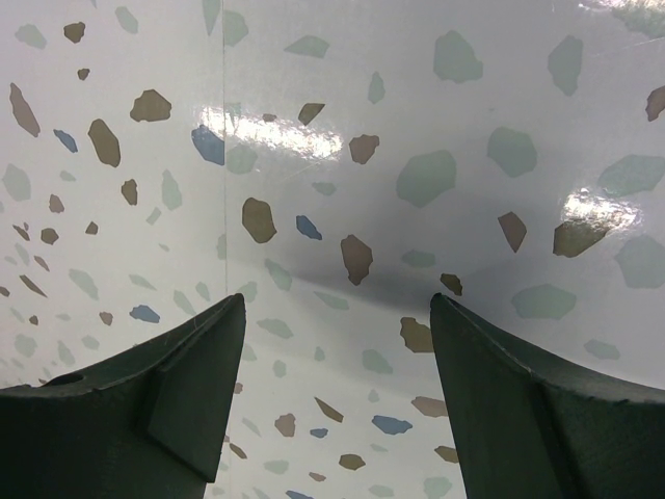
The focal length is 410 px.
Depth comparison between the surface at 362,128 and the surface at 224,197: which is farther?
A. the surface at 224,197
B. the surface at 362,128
A
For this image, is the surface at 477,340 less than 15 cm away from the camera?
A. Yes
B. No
A
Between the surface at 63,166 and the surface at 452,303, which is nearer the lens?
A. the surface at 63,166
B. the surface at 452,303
B
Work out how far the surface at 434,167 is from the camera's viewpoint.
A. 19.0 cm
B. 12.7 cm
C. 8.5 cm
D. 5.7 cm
B
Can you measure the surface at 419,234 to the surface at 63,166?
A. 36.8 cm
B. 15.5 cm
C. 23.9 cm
B
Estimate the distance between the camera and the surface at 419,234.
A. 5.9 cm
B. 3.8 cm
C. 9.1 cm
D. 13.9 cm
D
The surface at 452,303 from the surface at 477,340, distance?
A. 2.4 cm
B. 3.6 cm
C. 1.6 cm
B
